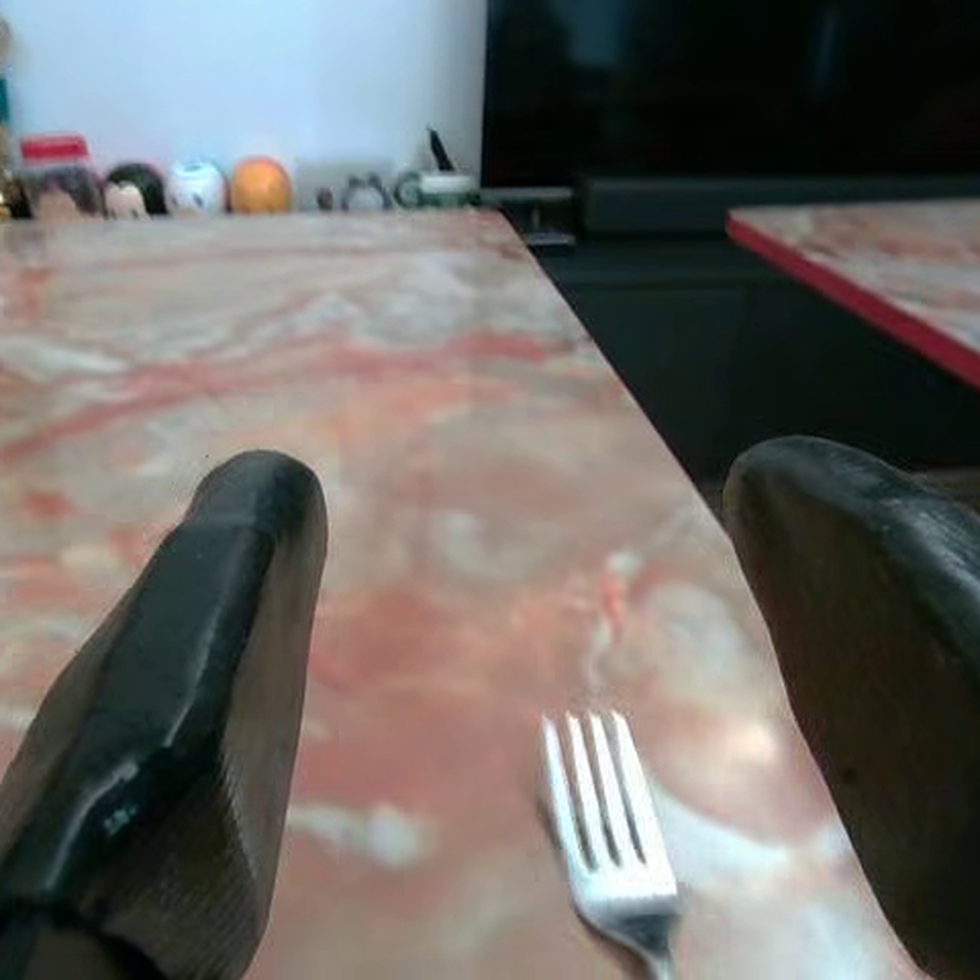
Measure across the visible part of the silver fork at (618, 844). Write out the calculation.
Real size ≈ 2.6 cm
Edge pixels: (560, 862), (662, 832)
Apparent size = √((662 - 560)² + (862 - 832)²) = 106 px
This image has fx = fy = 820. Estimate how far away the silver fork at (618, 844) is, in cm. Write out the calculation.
Distance = focal length · real size / apparent size = 820 · 2.6 / 106 = 20.1 cm
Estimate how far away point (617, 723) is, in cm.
23.2
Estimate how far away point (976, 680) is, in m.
0.06
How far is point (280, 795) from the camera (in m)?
0.07
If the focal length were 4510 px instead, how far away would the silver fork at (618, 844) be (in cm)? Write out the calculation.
Distance = focal length · real size / apparent size = 4510 · 2.6 / 106 = 110.6 cm
